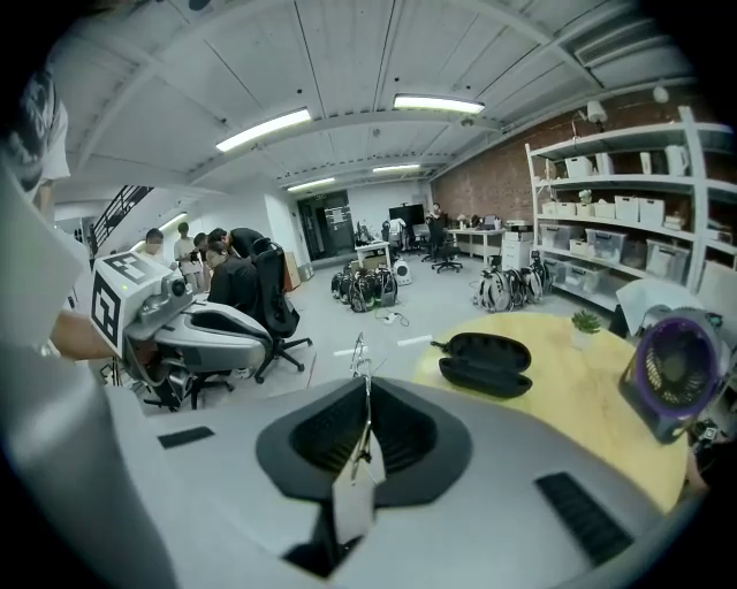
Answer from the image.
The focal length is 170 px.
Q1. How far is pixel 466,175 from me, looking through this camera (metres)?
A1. 3.525 metres

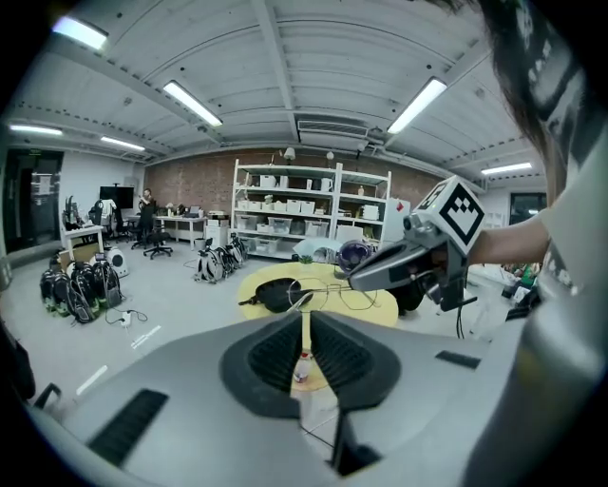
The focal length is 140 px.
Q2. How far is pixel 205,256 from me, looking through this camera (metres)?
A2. 1.628 metres

